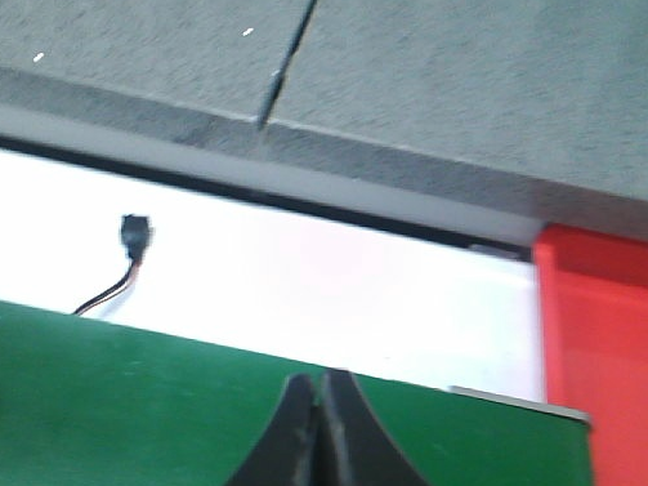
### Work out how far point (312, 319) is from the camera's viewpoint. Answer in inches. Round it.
18

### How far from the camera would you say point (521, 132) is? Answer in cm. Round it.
46

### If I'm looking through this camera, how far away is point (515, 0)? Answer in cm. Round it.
60

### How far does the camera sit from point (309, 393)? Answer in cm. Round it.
10

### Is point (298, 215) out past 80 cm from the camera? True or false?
False

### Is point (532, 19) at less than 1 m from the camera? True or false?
True

